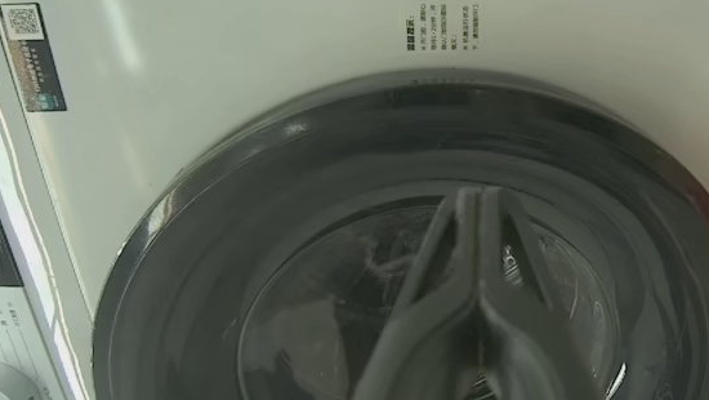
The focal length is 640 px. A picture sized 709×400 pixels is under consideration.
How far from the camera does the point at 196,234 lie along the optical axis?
0.448m

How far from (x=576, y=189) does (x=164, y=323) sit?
0.299m

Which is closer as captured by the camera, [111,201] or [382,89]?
[382,89]

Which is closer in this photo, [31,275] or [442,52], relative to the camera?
[442,52]

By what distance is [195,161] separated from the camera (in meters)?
0.435

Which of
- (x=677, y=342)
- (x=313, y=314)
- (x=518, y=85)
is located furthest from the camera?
(x=313, y=314)

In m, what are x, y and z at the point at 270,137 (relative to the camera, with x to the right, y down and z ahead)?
(-0.048, -0.039, 0.409)

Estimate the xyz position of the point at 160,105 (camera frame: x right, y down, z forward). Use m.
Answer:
(-0.116, -0.059, 0.431)

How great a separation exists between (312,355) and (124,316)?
5.78 inches

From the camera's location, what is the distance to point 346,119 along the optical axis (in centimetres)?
39.8

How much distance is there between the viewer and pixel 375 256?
509mm

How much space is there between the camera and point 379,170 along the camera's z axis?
426 mm

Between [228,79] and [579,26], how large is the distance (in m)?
0.223

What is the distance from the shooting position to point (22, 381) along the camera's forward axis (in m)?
0.584

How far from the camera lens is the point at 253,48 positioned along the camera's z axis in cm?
41.1

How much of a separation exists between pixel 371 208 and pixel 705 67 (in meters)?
0.252

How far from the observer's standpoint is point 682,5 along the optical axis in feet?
1.233

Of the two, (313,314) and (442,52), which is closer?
(442,52)

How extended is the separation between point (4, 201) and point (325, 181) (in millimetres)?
243

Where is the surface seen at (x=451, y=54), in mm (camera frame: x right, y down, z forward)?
(62, -93, 401)

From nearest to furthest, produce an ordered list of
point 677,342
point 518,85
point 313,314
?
point 518,85, point 677,342, point 313,314

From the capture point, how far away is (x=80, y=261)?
485mm

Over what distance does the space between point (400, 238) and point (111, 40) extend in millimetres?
225
